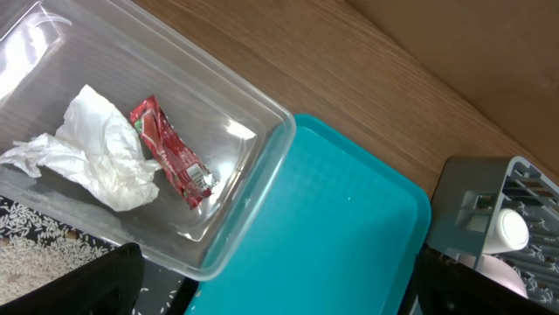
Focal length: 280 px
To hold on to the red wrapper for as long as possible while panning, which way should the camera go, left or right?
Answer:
left
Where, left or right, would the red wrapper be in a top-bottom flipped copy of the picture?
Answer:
left
